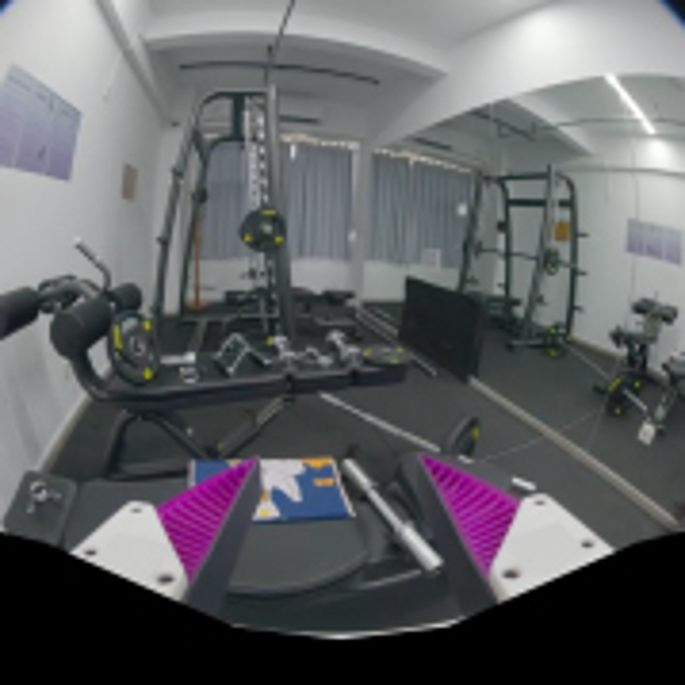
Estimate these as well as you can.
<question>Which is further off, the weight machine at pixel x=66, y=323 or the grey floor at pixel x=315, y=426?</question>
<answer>The grey floor is more distant.</answer>
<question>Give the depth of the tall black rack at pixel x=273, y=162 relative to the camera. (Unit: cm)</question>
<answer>216.7 centimeters or so.</answer>
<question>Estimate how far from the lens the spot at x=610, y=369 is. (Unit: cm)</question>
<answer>326.9 centimeters, roughly.</answer>
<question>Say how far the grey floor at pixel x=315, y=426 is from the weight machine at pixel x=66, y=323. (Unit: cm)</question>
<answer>It's about 151.0 centimeters.</answer>
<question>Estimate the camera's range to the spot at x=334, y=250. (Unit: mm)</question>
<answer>I'd say 5243 millimeters.</answer>
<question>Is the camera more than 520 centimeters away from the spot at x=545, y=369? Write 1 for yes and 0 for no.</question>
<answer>0</answer>
